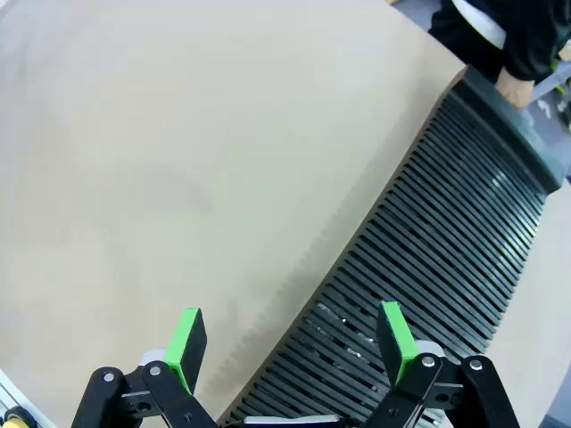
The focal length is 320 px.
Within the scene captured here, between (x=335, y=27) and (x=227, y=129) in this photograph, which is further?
(x=335, y=27)

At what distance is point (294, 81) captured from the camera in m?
0.290

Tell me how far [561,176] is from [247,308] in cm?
37.7

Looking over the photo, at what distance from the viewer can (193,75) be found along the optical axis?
27.7cm

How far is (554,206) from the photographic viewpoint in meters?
0.310

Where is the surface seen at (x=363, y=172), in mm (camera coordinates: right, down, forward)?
(70, -45, 286)

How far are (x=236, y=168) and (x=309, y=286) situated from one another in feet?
0.380

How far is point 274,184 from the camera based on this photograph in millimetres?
272

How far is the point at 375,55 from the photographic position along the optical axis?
1.021 ft

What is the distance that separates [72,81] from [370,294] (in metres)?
0.352

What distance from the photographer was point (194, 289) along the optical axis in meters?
0.249

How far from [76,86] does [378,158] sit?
0.310 meters

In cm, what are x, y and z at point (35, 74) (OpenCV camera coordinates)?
(-27.8, -16.3, 25.1)

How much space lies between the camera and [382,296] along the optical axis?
9.85 inches

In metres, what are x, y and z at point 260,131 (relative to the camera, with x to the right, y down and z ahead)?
(-0.023, -0.080, 0.277)

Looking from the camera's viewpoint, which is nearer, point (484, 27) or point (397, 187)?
point (397, 187)

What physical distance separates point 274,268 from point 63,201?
199 millimetres

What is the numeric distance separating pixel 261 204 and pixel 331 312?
104 millimetres

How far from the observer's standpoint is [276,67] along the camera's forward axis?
0.290 metres

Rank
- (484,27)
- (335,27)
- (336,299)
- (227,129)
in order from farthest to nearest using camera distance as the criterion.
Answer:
1. (484,27)
2. (335,27)
3. (227,129)
4. (336,299)

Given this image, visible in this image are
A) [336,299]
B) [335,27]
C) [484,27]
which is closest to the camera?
[336,299]

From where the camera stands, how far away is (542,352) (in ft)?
0.914

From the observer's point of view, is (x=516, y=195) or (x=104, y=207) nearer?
(x=104, y=207)
